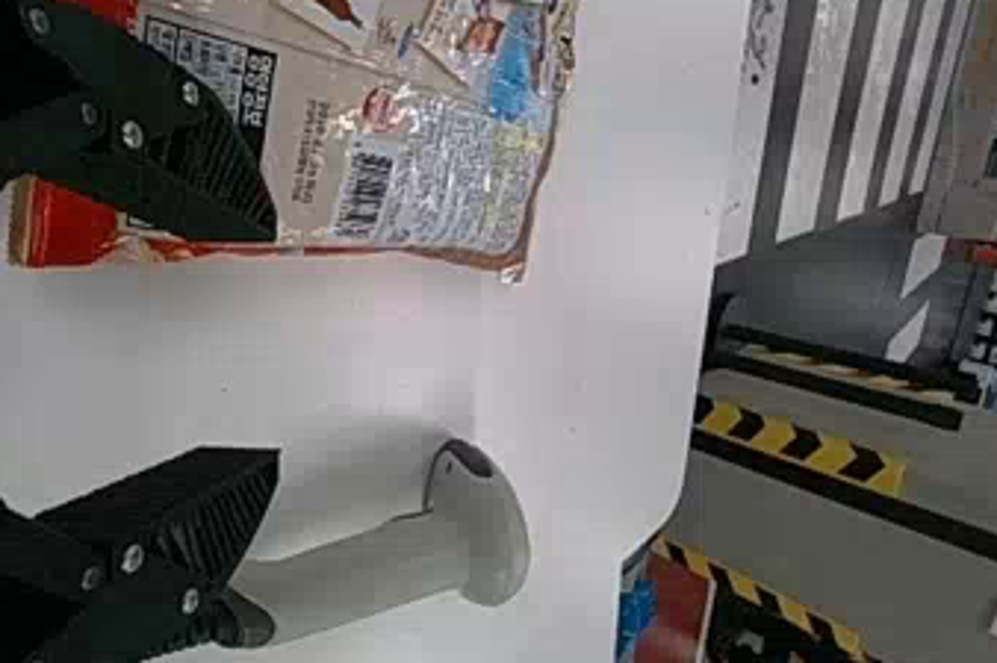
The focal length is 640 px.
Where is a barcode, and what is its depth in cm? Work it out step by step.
Location: (364, 190)
Edges: (355, 236), (373, 153)
Apparent size = sqrt((373 - 355)^2 + (236 - 153)^2) = 85 px
True size: about 3.0 cm
Depth = focal length * true size / apparent size = 640 * 3.0 / 85 = 22.6 cm
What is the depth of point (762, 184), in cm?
262.2
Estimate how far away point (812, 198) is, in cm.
314.7
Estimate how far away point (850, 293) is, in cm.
427.2
